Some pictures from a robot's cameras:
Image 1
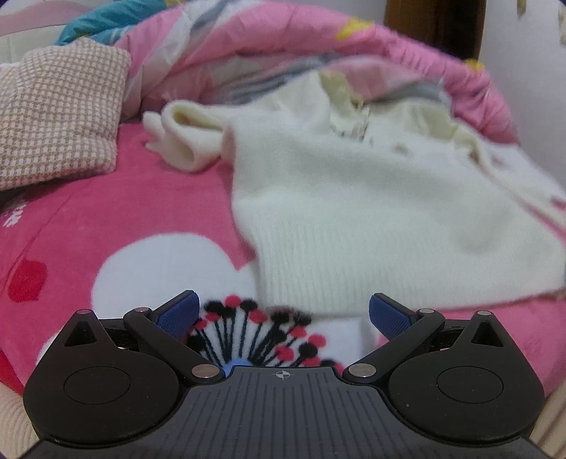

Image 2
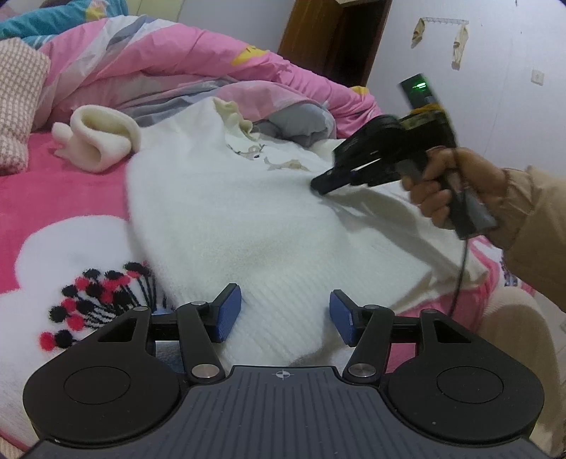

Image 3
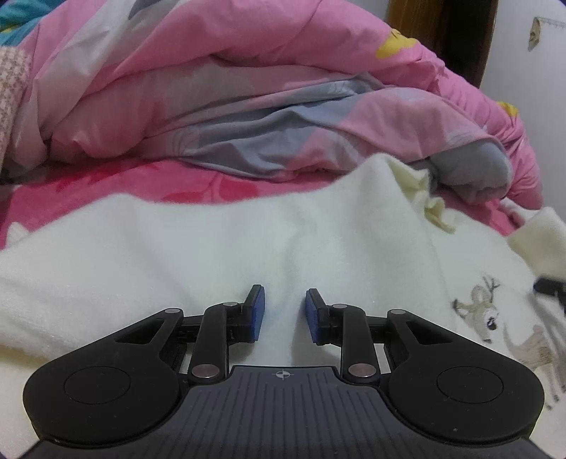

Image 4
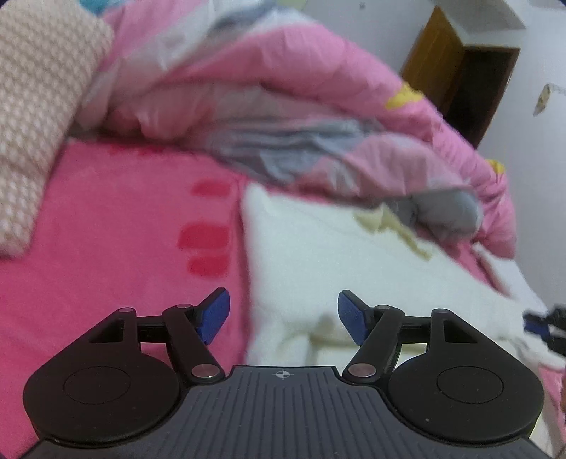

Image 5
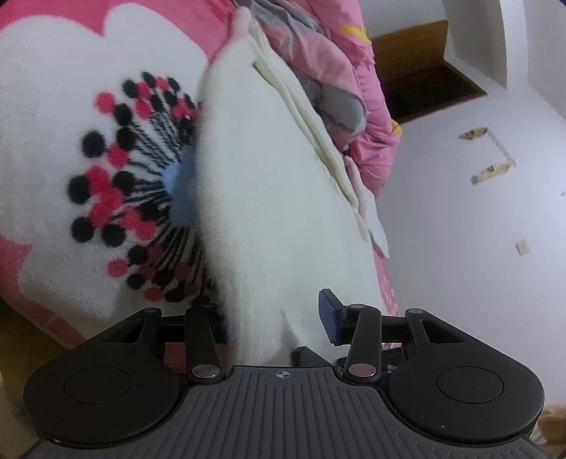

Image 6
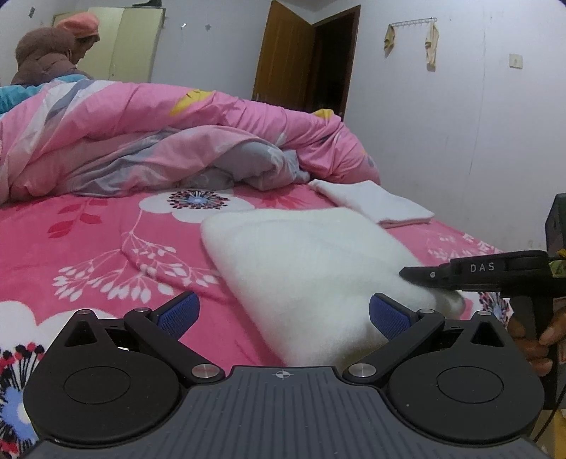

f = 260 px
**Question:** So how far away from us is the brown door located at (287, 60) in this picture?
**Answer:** Around 2.296 m

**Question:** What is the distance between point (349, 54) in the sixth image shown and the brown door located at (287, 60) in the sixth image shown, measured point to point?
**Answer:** Around 0.671 m

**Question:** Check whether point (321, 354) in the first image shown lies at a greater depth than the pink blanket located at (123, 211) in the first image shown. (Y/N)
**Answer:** N

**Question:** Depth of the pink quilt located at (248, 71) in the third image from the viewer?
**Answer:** Around 0.258 m

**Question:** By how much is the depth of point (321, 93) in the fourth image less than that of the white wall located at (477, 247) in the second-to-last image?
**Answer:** 1.006 m

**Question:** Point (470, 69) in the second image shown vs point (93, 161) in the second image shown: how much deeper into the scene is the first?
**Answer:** Around 0.895 m

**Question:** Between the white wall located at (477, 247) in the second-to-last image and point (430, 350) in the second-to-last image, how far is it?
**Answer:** Around 1.769 m

